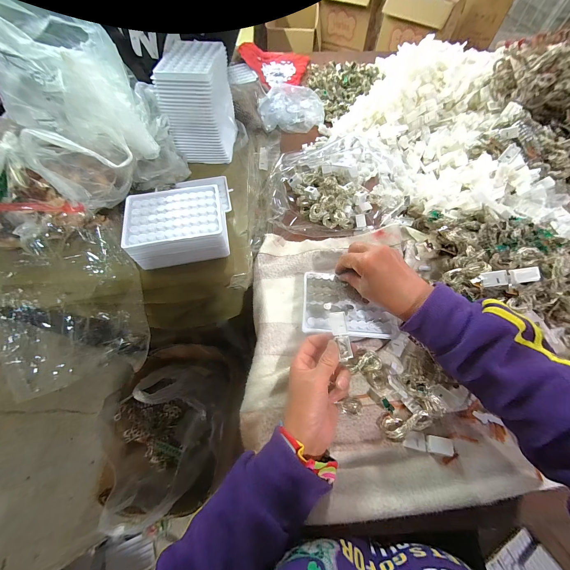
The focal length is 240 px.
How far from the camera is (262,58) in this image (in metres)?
0.775

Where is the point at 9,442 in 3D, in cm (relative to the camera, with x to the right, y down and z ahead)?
(-49.7, 28.4, 44.2)

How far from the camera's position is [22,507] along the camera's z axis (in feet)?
1.548

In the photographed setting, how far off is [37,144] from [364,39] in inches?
107.64

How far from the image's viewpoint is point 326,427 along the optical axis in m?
0.269

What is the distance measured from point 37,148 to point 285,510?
50.7 cm

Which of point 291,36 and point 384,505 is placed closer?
point 384,505

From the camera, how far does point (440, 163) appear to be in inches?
20.17

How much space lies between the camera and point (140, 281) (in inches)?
13.79

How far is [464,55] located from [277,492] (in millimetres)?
979

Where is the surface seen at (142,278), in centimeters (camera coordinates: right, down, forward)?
(-20.4, -1.0, 35.0)

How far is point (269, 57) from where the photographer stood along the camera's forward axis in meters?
0.803

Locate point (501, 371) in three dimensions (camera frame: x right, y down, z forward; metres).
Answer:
(0.201, 0.080, 0.227)

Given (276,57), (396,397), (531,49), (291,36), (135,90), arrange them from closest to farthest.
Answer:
(396,397)
(135,90)
(531,49)
(276,57)
(291,36)

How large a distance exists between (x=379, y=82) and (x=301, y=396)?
0.762m

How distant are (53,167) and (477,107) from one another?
86.8cm

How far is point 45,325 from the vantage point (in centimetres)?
35.9

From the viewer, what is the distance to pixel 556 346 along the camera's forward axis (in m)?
0.333

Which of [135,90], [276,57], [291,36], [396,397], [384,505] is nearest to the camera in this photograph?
[384,505]

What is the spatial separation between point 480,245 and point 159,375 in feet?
2.588

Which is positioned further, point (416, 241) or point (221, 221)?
point (416, 241)

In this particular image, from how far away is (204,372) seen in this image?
2.859 feet

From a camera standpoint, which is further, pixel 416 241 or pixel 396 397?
pixel 416 241
